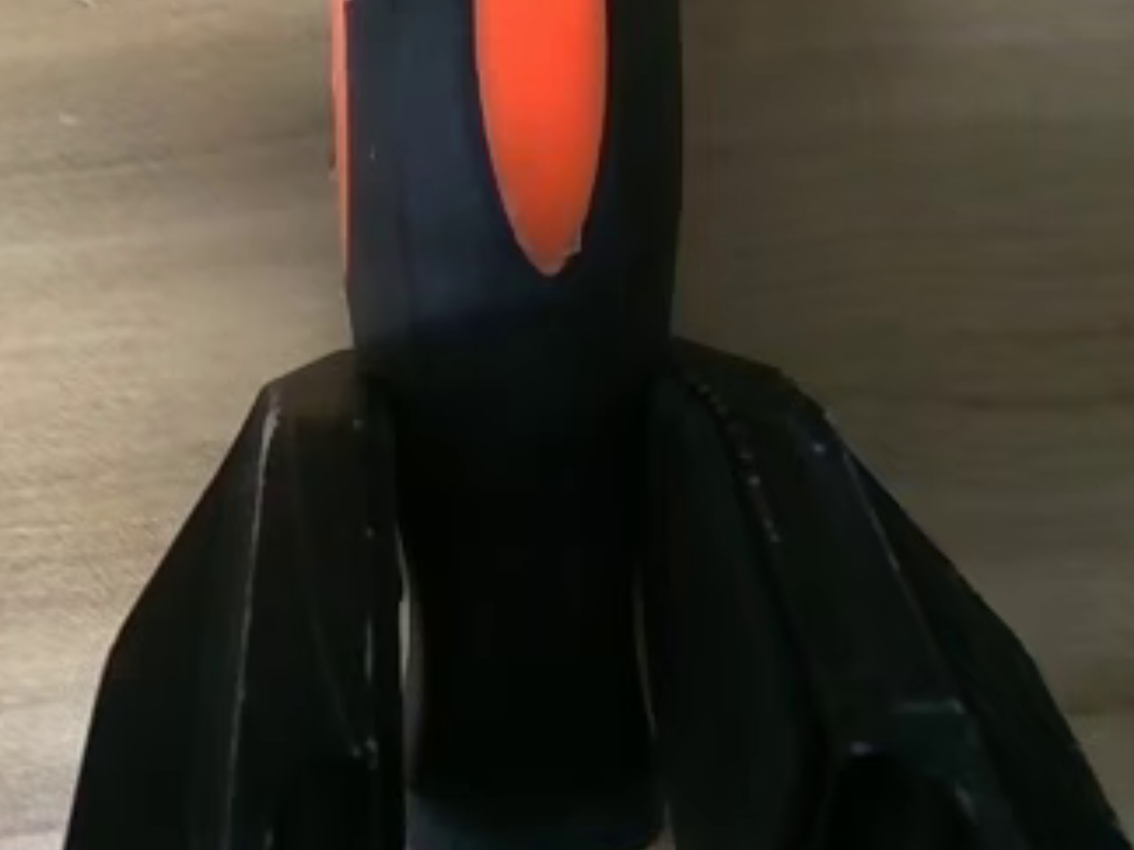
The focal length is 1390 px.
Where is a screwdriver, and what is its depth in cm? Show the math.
Position in the image: (509, 22)
Edges: (355, 341), (663, 341)
Size in the image = 663 - 355 = 308 px
Physical size ≈ 2.0 cm
Depth = focal length × physical size / size in the image = 1390 × 2.0 / 308 = 9.0 cm
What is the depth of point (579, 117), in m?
0.09
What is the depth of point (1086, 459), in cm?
10.8
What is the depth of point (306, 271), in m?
0.12
